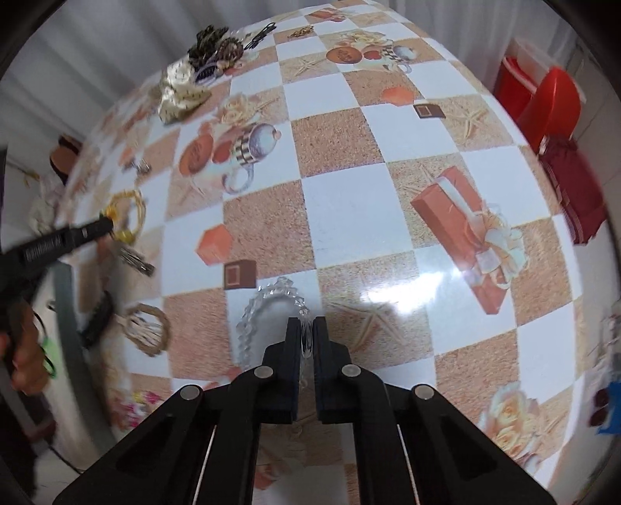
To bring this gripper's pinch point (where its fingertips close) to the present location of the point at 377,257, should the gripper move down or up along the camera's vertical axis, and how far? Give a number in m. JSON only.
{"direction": "up", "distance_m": 0.041}

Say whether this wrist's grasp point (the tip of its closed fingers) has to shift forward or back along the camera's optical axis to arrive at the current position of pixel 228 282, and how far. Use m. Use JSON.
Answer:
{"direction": "forward", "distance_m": 0.030}

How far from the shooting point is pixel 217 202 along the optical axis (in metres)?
0.18

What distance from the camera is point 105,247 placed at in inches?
8.22

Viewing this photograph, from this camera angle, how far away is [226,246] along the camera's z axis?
166mm

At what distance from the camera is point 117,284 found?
0.19 m

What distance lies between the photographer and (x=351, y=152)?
16.0 centimetres

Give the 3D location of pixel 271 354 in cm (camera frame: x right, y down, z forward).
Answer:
(-1.3, 3.6, 9.1)

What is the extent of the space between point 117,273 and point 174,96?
213mm

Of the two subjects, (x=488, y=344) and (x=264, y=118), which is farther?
(x=264, y=118)

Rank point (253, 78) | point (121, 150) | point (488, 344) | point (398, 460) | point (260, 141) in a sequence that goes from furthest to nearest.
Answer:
point (121, 150) > point (253, 78) > point (260, 141) > point (488, 344) > point (398, 460)

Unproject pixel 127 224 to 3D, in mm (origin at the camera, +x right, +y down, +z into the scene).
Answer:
(-191, -44, 204)

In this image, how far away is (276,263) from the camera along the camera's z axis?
0.15 m

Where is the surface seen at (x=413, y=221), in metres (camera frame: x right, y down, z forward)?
(0.070, -0.028, 0.140)

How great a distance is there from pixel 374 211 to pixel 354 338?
3.17 inches

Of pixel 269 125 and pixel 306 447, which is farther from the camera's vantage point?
pixel 269 125

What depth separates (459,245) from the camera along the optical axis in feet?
0.42

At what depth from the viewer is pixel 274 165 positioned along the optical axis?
17.2cm

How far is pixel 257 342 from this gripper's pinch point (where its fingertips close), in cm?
3.7

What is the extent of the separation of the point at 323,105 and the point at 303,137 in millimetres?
43

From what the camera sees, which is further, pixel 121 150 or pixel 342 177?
pixel 121 150

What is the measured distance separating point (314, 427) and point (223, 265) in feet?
0.41

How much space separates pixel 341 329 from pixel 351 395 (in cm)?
6.9

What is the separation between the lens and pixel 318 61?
0.20 meters

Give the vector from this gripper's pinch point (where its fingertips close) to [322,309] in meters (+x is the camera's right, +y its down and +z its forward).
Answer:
(0.010, -0.010, 0.012)

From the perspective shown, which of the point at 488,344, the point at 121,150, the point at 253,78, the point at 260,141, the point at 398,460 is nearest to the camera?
the point at 398,460

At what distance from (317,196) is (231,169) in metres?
0.08
